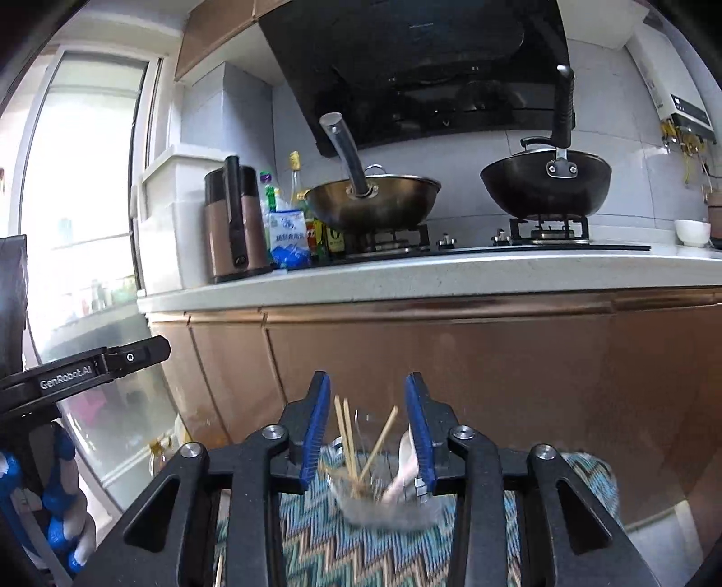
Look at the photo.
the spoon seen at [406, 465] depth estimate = 28.6 centimeters.
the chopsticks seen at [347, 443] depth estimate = 33.1 centimeters.
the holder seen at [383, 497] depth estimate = 27.6 centimeters.
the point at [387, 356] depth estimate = 40.6 centimeters.
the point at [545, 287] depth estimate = 29.7 centimeters.
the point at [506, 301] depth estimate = 32.6 centimeters.
